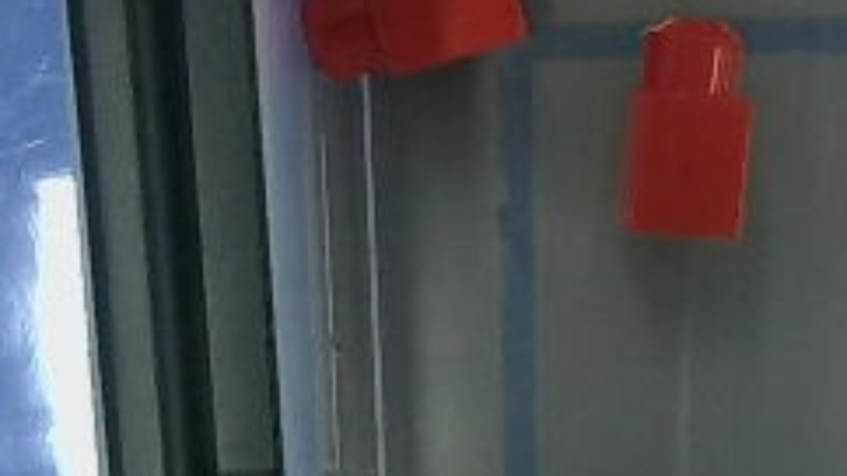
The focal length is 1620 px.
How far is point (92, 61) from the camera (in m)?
0.29
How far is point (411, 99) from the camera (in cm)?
46.4
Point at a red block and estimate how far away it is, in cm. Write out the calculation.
Location: (694, 113)
Endpoints: (681, 237), (699, 18)
Apparent span = sqrt((699 - 681)^2 + (237 - 18)^2) = 220 px
True span ≈ 5.9 cm
Distance = focal length * true span / apparent span = 1620 * 5.9 / 220 = 43.4 cm
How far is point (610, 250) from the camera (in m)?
0.47
